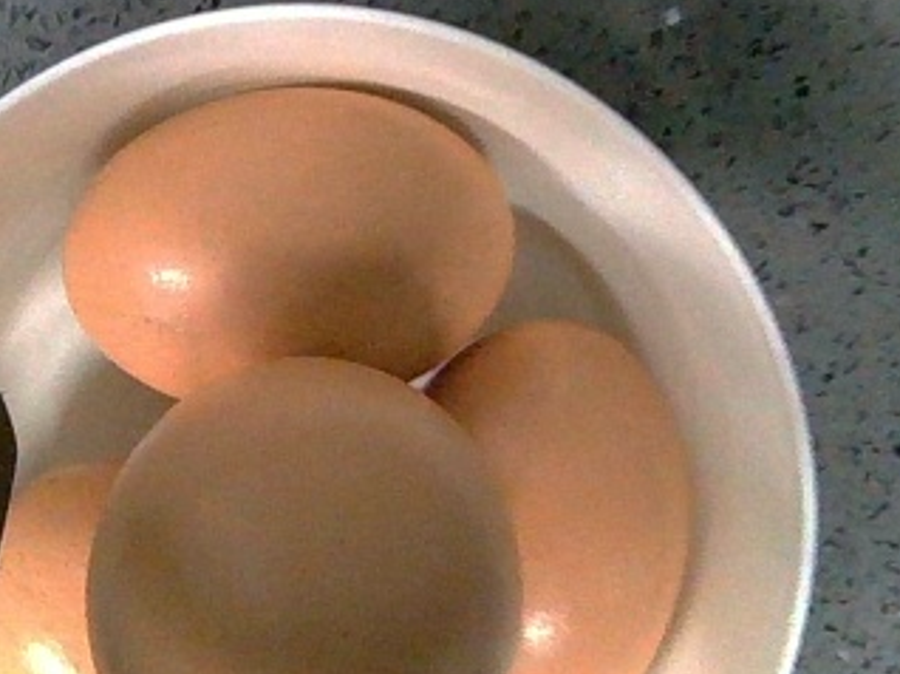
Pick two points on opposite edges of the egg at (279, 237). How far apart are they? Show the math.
Physical size ~ 5.8 cm
Edges: (62, 254), (514, 220)
Size in pixels = sqrt((514 - 62)**2 + (254 - 220)**2) = 453 px
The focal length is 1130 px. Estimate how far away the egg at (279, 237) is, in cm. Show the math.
Distance from the camera = focal length * physical size / size in pixels = 1130 * 5.8 / 453 = 14.5 cm
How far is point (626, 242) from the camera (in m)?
0.143
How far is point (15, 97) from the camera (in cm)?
12.7
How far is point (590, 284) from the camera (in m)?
0.157
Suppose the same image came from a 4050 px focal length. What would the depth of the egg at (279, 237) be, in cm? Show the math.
Distance from the camera = focal length * physical size / size in pixels = 4050 * 5.8 / 453 = 51.9 cm
